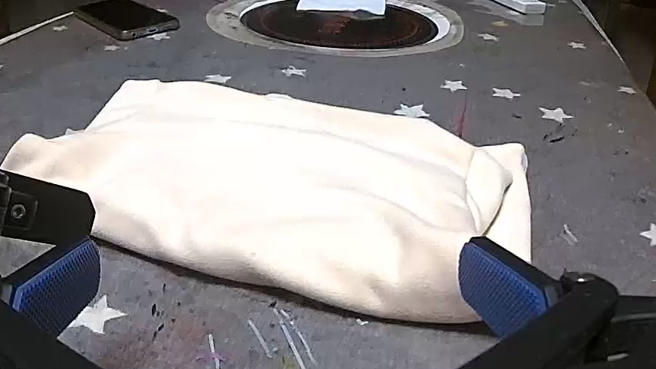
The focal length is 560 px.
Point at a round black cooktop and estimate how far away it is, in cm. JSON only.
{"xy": [322, 29], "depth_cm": 62.7}
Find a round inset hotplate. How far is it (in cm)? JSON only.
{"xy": [413, 25], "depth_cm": 65.3}
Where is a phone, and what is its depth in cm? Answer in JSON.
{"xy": [122, 19], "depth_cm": 62.4}
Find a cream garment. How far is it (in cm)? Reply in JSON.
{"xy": [347, 208], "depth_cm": 25.7}
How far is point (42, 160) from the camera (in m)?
0.28
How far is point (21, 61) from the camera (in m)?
0.52
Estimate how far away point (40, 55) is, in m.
0.54
